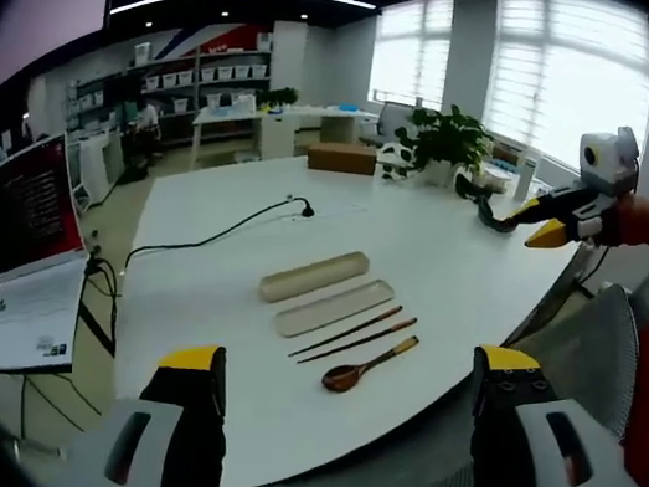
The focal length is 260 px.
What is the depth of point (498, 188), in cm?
115.6
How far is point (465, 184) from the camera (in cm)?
106.2
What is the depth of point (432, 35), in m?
3.052
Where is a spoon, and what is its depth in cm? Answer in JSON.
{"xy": [340, 379], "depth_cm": 33.4}
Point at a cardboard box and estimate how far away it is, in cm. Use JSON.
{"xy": [343, 158], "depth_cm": 111.4}
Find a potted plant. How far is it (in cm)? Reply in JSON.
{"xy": [451, 141], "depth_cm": 103.6}
